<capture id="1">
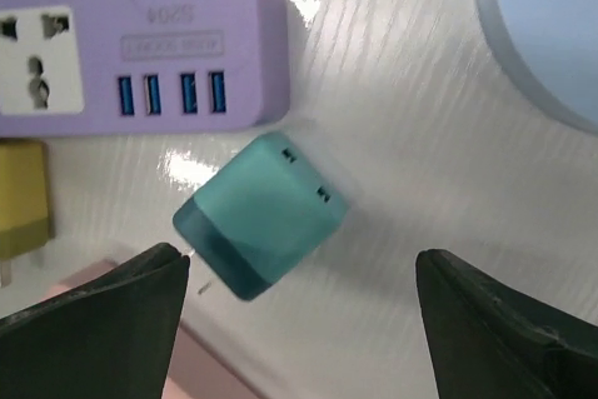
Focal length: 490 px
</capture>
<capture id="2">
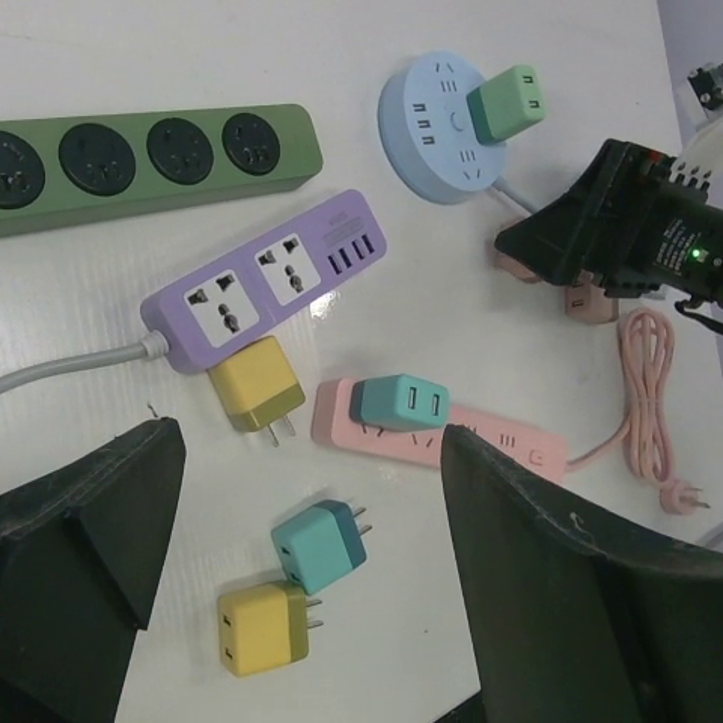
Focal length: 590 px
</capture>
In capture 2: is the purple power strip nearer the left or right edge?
left
